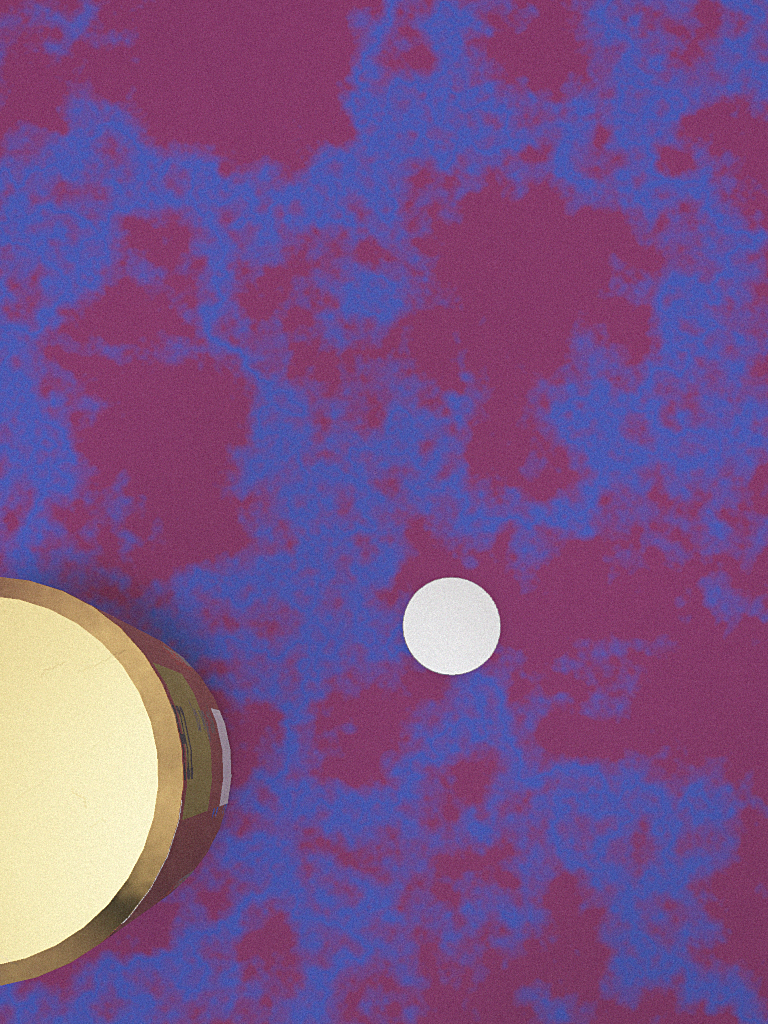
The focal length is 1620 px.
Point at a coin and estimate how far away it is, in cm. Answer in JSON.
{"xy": [451, 626], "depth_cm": 40.3}
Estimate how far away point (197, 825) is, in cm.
33.3
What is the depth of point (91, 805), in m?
0.290
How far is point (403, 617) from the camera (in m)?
0.404
